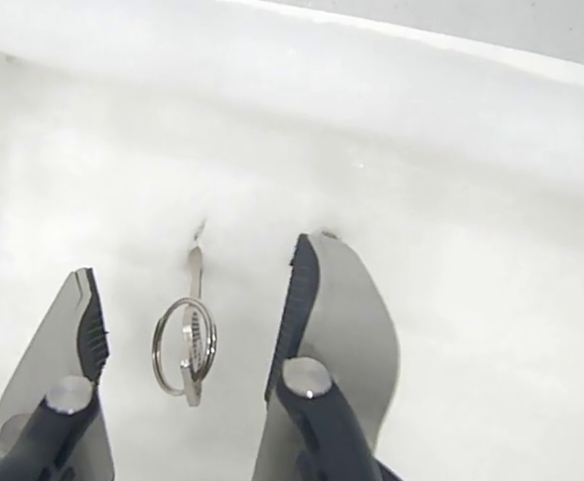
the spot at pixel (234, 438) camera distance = 153 mm
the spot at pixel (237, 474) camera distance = 156 mm
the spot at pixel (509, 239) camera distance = 145 mm
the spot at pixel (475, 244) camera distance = 145 mm
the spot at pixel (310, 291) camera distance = 102 mm
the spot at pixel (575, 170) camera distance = 113 mm
